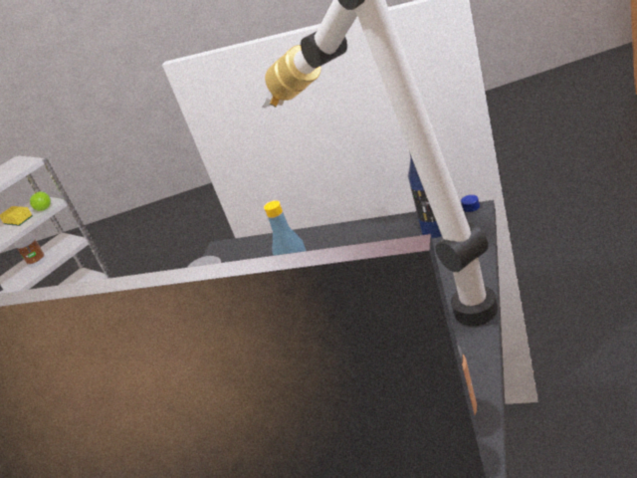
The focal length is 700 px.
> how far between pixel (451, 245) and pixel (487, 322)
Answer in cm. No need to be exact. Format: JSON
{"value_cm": 16}
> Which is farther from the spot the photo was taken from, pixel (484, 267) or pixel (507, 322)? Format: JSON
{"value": "pixel (507, 322)"}
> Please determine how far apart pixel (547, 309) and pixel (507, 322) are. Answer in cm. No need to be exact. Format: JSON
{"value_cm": 52}
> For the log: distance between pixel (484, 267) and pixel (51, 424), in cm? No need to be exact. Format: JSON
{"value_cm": 84}
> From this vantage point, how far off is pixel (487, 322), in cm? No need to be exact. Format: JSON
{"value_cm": 117}
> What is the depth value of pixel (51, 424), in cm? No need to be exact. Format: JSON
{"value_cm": 71}
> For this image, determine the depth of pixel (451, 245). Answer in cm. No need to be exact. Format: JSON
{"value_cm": 110}
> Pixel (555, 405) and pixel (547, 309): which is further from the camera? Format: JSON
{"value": "pixel (547, 309)"}
